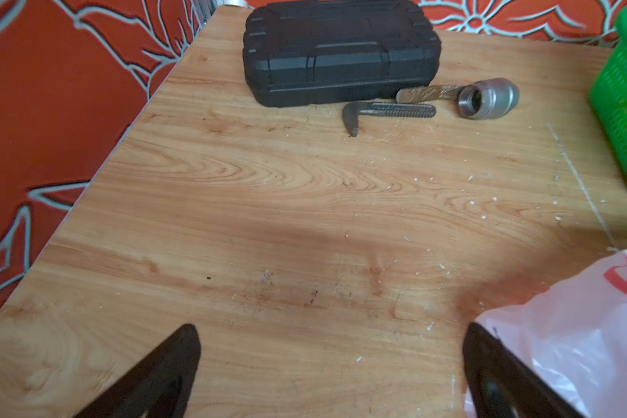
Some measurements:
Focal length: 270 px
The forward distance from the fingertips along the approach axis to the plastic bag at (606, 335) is 45mm.
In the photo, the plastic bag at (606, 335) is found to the right of the gripper.
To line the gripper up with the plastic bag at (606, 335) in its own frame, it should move 173mm to the right and 64mm down.
